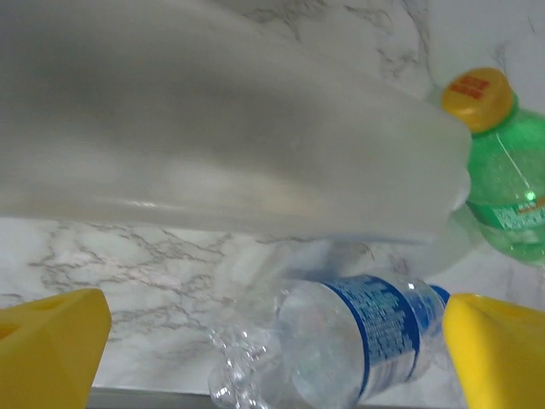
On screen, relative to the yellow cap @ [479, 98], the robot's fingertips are lower.
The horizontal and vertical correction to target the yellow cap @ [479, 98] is 96 millimetres right and 39 millimetres up.
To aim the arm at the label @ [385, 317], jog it 49 millimetres right and 45 millimetres down.
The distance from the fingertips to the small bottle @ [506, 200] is 158 millimetres.
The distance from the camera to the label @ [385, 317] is 149 millimetres.
